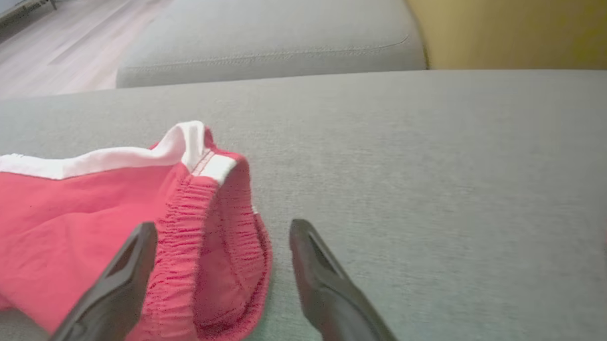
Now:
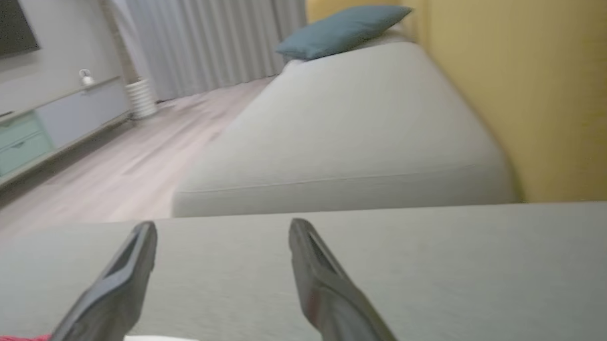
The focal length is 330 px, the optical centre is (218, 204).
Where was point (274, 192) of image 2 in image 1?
[220, 65]
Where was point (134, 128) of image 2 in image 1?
[55, 11]
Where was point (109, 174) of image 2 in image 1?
[33, 63]
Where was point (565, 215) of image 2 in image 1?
[453, 71]
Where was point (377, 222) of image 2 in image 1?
[311, 78]
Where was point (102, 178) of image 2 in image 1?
[25, 68]
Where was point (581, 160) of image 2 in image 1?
[478, 37]
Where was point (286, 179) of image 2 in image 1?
[232, 52]
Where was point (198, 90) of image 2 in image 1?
out of view
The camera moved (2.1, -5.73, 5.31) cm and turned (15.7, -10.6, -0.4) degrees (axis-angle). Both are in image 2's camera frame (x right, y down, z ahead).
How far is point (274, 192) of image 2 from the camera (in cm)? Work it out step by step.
In image 1: (220, 65)
Lens distortion: small
Corrected for the turn = (220, 65) rotated by (-15.7, 10.6, 0.4) degrees = (280, 162)
Disparity in y = 162 - 192 = -30 px
Pixels from centre = 162 - 204 = -42 px
Depth = (focal length * move down - pixels from centre * move ahead) / disparity = (330 * (-5.73) - (-42) * 5.31) / (-30) = (-1890.9 - (-223.02)) / (-30) = -1667.88 / (-30) = 55.6 cm
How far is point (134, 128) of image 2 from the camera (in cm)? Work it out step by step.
In image 1: (55, 11)
Lens distortion: small
Corrected for the turn = (55, 11) rotated by (-15.7, 10.6, 0.4) degrees = (139, 125)
Disparity in x = 139 - 134 = 5 px, too small to triangulate
Depth ~ 320.7 cm
